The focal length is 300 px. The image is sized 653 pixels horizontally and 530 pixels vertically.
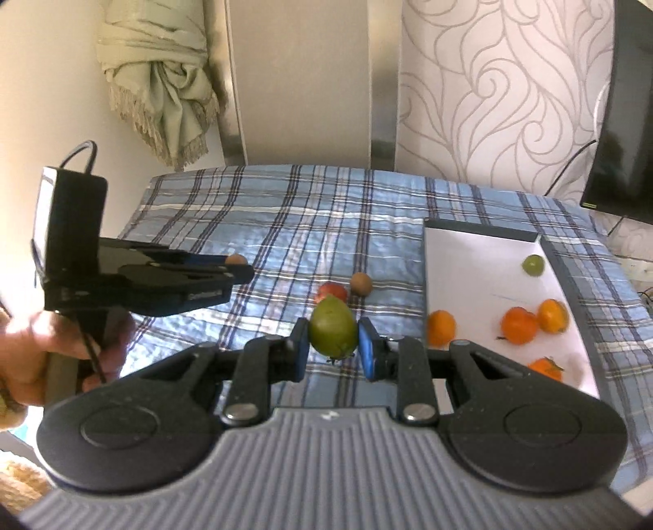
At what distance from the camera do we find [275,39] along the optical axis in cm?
48.2

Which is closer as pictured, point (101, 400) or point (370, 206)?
point (101, 400)

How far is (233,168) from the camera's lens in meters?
0.526

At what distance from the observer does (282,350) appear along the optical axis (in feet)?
0.304

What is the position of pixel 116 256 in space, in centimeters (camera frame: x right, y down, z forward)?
(-15.5, 0.4, 17.8)

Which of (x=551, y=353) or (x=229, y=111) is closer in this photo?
(x=551, y=353)

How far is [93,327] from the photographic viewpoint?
0.443 feet

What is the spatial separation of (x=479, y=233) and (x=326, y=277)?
0.204 meters

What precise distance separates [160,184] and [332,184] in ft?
1.174

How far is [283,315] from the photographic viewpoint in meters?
0.306

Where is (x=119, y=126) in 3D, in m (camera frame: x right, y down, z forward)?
(-0.431, -0.253, 0.468)

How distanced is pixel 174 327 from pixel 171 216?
26.0 cm

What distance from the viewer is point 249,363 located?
0.076 m

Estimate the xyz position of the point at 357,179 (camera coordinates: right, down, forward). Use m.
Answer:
(0.043, -0.118, 0.501)

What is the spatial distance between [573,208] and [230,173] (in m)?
0.671

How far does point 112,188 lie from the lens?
1.593 ft

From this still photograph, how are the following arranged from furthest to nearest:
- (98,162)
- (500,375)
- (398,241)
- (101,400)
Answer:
(98,162)
(398,241)
(500,375)
(101,400)

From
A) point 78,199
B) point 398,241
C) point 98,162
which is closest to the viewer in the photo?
point 78,199

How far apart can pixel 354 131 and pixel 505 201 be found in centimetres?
32.0

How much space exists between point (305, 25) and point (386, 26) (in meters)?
0.153

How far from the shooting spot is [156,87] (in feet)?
1.457

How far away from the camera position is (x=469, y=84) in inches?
19.88

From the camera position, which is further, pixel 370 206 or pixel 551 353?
pixel 370 206
